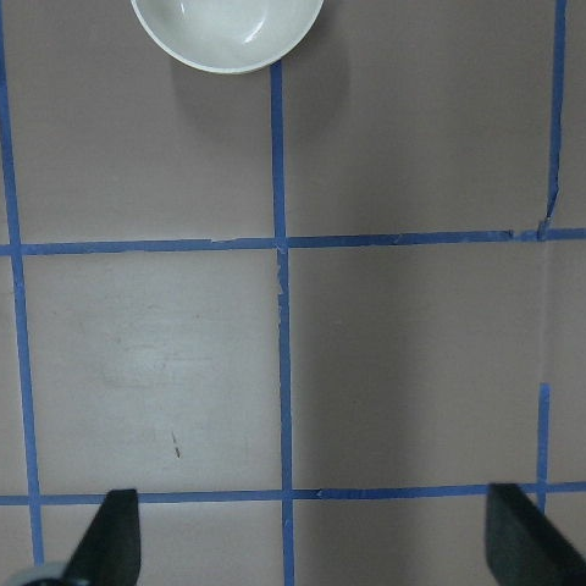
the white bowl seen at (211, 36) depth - 476 millimeters
